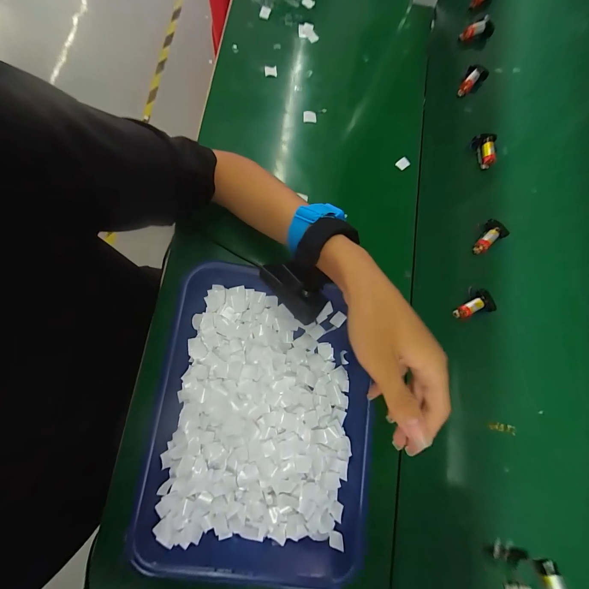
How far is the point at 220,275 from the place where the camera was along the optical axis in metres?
0.353

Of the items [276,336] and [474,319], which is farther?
[474,319]

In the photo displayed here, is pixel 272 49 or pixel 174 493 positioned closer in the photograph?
pixel 174 493

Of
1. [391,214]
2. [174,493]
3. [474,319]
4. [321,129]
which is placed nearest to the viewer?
[174,493]

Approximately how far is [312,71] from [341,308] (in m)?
0.390

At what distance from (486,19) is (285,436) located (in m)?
0.739

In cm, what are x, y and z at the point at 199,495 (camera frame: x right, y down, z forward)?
(-10.9, 22.9, 31.9)

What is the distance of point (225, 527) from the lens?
32.3cm

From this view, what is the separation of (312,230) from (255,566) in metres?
0.357

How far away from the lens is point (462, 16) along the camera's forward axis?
512 millimetres

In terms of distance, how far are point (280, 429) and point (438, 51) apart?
0.652 m

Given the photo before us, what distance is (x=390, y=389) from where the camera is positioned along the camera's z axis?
0.691ft

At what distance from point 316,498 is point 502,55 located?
0.751m

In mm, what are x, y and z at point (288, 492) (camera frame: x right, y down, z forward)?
(-7, 232, 327)

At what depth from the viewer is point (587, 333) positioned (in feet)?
1.481

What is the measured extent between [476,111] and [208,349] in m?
0.562

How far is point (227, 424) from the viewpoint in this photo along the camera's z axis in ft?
1.098

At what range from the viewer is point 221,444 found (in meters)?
0.331

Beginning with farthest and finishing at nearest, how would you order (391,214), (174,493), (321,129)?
(391,214), (321,129), (174,493)

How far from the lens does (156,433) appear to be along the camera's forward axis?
317 millimetres

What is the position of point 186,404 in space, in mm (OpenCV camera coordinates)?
(-129, 131, 333)

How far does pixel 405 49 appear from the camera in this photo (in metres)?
0.494

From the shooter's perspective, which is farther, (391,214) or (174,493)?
(391,214)
